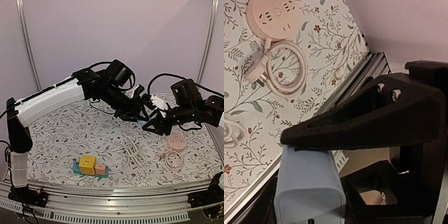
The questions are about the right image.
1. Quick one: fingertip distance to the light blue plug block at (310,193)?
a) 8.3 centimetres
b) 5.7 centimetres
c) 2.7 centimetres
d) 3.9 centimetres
c) 2.7 centimetres
